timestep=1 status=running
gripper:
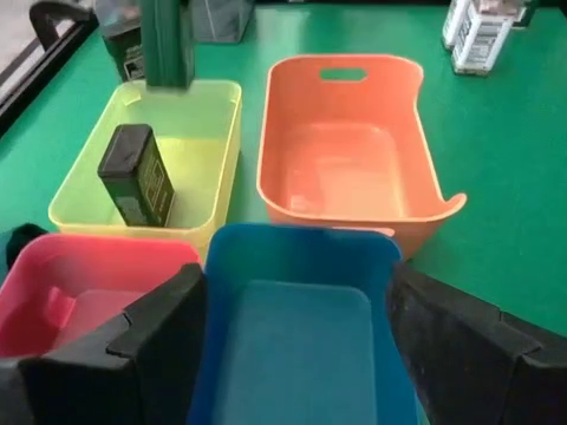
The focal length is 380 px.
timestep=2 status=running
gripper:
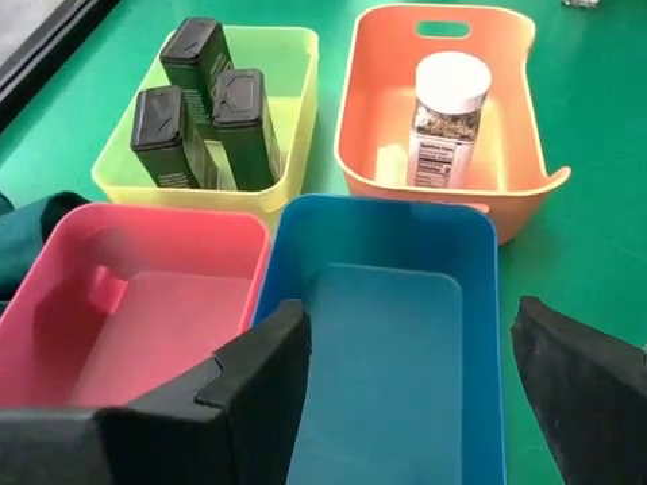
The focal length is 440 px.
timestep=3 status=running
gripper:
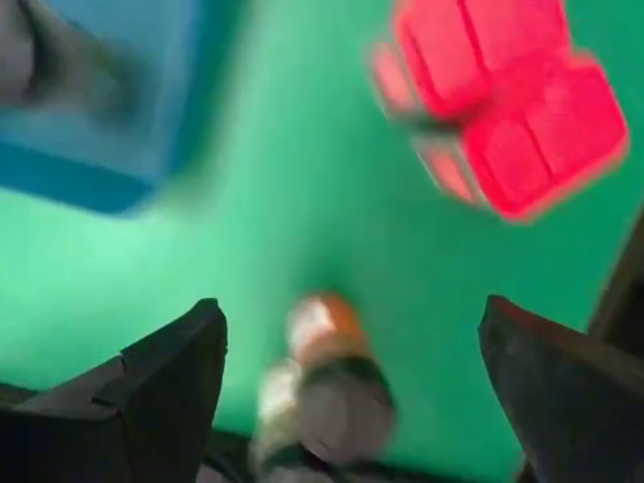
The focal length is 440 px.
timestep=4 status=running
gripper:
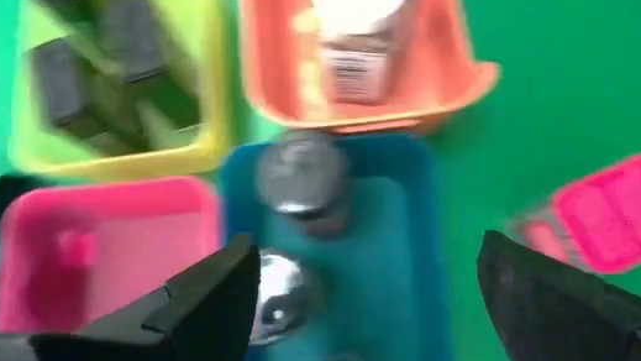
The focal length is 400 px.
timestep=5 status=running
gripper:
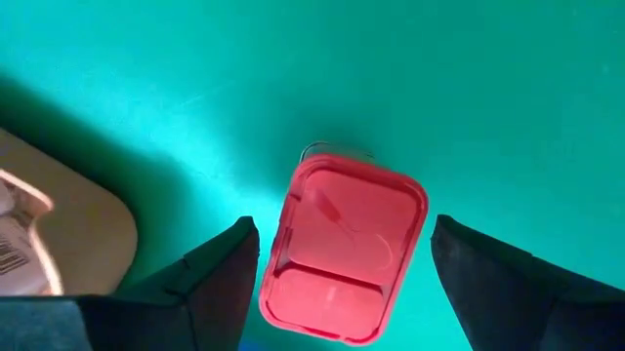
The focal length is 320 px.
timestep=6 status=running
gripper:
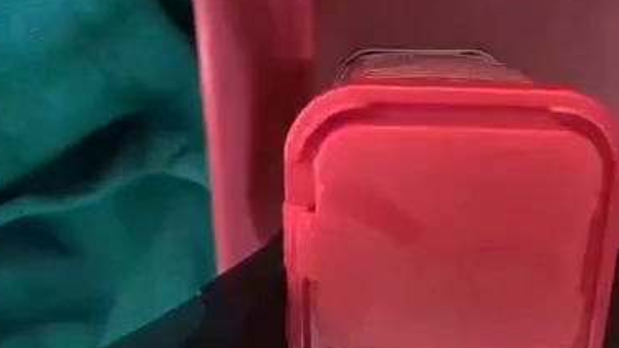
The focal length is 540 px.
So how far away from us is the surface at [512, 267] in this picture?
It's about 2.9 inches away.
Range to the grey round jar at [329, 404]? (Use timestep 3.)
The depth is 7.5 inches.
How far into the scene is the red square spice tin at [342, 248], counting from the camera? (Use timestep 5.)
It's about 4.2 inches away.
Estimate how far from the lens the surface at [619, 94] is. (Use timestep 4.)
11.8 inches from the camera.
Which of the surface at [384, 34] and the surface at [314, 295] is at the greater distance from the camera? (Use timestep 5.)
Probably the surface at [384, 34].
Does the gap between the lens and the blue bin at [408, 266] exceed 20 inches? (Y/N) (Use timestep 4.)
N
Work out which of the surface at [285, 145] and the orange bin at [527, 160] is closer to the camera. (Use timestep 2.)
The orange bin at [527, 160].
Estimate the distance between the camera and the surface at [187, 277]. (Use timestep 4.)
3.1 inches, roughly.
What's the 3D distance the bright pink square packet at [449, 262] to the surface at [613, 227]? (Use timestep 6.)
0.9 inches
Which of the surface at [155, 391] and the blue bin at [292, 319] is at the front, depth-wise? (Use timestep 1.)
The surface at [155, 391] is closest.
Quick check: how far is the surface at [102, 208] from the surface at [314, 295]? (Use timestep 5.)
About 5.0 inches apart.
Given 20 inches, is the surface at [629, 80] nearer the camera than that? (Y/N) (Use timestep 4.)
Y
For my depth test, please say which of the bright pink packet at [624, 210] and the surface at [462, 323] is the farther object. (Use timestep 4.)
The surface at [462, 323], by depth.
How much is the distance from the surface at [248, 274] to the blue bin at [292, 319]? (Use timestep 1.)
Roughly 1.9 inches.
